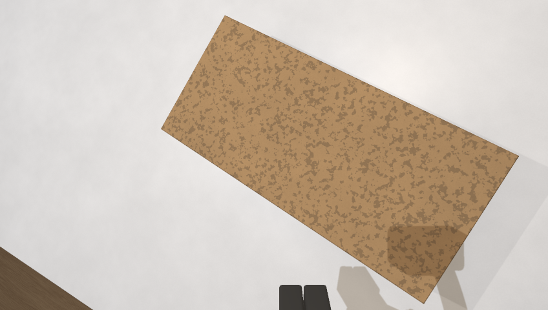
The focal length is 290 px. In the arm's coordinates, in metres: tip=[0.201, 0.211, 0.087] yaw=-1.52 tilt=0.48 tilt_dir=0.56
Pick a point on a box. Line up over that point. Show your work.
Box: at (338, 154)
Where the gripper would land: (326, 245)
Offset right in the picture: about 0.015 m
Offset up in the picture: about 0.076 m
Picture right, in the arm's axes = (cos(yaw), sin(yaw)) = (cos(-1.52), sin(-1.52)) = (0.051, -0.999)
Picture up, in the arm's axes = (-sin(yaw), cos(yaw)) = (0.999, 0.051)
Move = offset right * picture right + offset up * picture up = 0.015 * (0.051, -0.999) + 0.076 * (0.999, 0.051) = (0.077, -0.011) m
Goal = tip + move = (0.201, 0.211) + (0.077, -0.011) = (0.278, 0.200) m
Distance to move = sqrt(0.077^2 + (-0.011)^2) = 0.078 m
Lined up before the move (within 0.02 m)? 0.078 >= 0.02, so no
